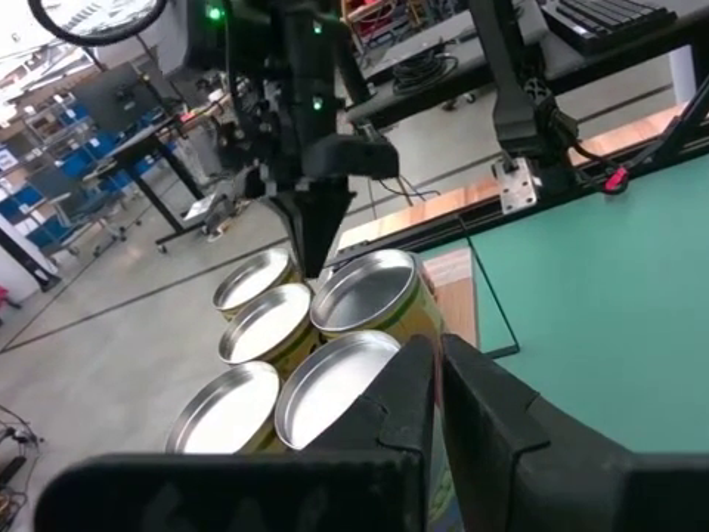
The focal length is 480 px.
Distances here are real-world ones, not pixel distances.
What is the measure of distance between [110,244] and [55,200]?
0.681 metres

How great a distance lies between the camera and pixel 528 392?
7.4 cm

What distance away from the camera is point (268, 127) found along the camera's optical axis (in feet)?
1.171

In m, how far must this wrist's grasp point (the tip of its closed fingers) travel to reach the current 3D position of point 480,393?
0.035

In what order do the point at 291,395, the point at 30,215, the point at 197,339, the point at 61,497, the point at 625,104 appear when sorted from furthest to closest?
the point at 30,215 → the point at 197,339 → the point at 625,104 → the point at 291,395 → the point at 61,497

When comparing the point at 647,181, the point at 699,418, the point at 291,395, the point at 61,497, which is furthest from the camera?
the point at 647,181

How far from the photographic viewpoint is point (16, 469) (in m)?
2.724

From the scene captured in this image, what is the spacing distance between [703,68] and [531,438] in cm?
110.2

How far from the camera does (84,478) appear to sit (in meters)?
0.037

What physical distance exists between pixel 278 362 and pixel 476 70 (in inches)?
34.88

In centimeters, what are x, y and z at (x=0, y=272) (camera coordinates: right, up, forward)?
(-365.1, -7.1, 520.8)

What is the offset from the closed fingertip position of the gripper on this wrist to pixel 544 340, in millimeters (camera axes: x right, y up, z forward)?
(182, -59, 382)

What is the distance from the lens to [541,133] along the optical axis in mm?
598

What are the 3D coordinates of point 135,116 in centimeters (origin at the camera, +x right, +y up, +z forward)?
(-182.1, 125.0, 413.4)

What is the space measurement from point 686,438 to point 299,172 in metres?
0.363

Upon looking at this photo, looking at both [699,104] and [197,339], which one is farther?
[197,339]

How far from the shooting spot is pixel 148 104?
4187 millimetres

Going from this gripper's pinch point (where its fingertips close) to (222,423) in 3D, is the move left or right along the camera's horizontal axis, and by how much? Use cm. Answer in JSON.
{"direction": "left", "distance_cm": 8.4}

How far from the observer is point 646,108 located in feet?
7.560

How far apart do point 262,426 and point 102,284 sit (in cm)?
491.7

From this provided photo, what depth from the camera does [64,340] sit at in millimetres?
3930

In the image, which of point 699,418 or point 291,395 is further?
point 699,418

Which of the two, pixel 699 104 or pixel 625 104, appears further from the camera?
pixel 625 104

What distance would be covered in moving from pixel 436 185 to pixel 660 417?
8.747 feet

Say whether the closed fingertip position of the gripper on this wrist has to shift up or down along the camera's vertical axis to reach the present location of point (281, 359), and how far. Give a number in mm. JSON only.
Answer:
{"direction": "down", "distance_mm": 32}

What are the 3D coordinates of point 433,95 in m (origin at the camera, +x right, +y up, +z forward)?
(0.171, 0.367, 1.022)

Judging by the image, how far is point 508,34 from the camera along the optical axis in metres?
0.551
